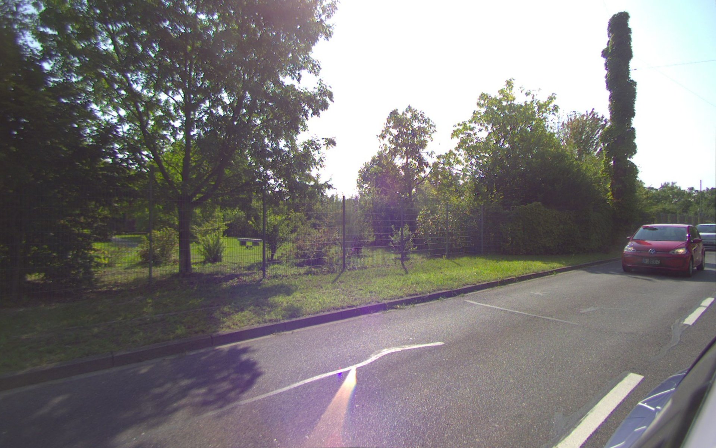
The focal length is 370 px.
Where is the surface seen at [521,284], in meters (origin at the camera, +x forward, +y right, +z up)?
(8.70, 3.95, -1.47)

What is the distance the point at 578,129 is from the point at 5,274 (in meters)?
41.6

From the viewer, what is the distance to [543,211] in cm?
1593

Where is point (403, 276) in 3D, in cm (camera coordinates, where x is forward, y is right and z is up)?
(860, 118, -127)

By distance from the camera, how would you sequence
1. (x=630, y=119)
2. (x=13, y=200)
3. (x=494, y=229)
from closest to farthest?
(x=13, y=200) < (x=494, y=229) < (x=630, y=119)

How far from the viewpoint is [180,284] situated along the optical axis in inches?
331

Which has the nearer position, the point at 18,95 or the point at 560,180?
the point at 18,95

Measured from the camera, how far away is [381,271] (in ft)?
33.3

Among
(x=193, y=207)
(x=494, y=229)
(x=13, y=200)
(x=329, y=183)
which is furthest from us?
(x=329, y=183)

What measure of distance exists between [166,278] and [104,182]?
9.10 feet

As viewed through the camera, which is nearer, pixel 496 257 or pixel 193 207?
pixel 193 207

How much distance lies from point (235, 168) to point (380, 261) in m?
5.32

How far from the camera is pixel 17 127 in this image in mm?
5826

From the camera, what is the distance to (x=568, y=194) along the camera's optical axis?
1698cm

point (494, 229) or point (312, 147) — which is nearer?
point (312, 147)

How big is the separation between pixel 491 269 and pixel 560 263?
3.30m

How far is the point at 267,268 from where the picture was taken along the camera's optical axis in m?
10.7

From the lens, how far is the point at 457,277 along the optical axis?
8701mm

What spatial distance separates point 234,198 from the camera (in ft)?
32.8

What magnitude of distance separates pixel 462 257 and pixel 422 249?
3.91 metres

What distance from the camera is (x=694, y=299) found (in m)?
7.07

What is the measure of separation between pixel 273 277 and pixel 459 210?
37.0 ft

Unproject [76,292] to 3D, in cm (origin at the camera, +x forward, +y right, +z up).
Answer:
(739, -553, -139)
